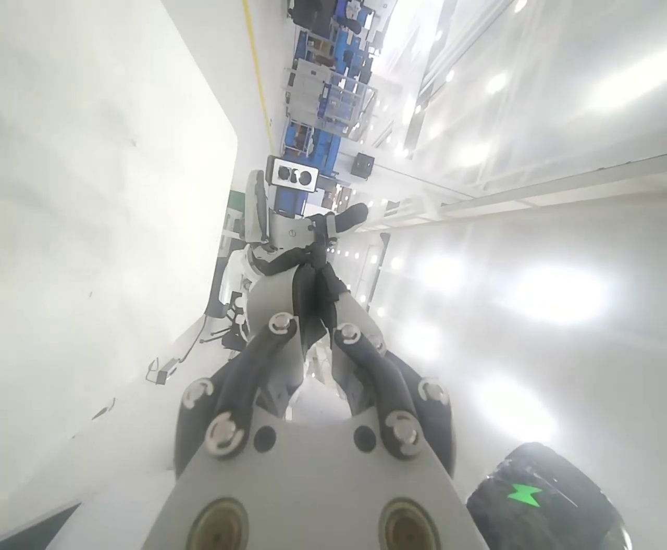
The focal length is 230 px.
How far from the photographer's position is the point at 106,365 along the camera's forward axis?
0.356 metres

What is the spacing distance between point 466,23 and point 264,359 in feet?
25.973

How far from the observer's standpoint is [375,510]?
0.161ft

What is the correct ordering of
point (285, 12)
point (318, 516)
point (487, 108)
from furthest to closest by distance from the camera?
point (487, 108) → point (285, 12) → point (318, 516)

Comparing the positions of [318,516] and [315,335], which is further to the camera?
[315,335]

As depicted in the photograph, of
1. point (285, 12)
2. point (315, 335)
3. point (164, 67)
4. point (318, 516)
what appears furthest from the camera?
point (285, 12)

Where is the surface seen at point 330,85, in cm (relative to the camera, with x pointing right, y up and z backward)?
(18.3, 368.8, -457.7)

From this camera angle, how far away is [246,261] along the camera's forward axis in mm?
327

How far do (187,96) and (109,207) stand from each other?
0.256 m

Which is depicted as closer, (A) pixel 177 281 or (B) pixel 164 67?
(B) pixel 164 67

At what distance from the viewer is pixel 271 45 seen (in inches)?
116.41

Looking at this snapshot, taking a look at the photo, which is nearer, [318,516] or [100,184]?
[318,516]

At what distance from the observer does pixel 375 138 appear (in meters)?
5.971

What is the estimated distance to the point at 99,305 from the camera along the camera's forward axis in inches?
12.52

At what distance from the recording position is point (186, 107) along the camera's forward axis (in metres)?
0.416

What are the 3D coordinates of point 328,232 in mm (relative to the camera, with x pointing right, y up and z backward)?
(8, 46, -262)

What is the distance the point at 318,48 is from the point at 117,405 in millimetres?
6272

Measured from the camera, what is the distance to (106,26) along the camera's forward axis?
24.3cm

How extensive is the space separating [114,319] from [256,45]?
3304 millimetres

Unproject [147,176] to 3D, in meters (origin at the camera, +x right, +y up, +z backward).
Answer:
(-0.267, 0.149, -0.359)

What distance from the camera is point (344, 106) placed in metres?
4.848

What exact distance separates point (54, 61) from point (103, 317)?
0.290 metres

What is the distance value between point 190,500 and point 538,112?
6465mm
